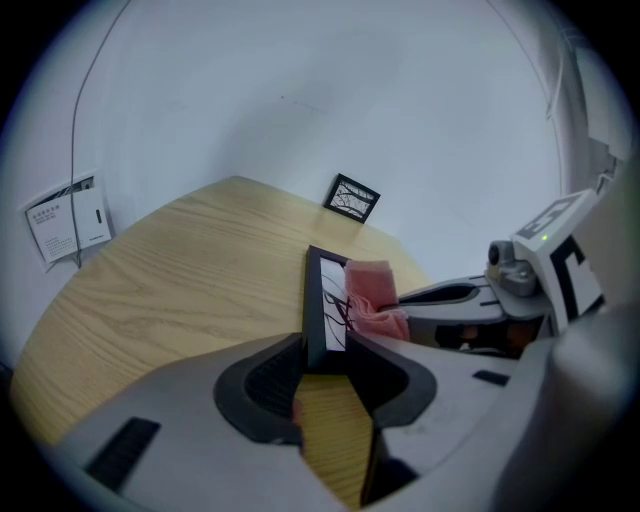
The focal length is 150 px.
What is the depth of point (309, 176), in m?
0.405
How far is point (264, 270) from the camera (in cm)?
15.3
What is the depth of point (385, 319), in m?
0.109
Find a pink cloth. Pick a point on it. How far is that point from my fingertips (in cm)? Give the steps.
Where the fingertips would meet: at (330, 325), depth ~ 11.0 cm
Pink cloth: at (370, 280), depth ~ 13.7 cm
Forward = object depth - fingertip depth = 13.7 - 11.0 = 2.7 cm
Right of the fingertips ~ 3.9 cm
Down from the fingertips ~ -3.1 cm
Total distance = sqrt(forward**2 + right**2 + down**2) = sqrt(2.7**2 + 3.9**2 + (-3.1)**2) = 5.7 cm
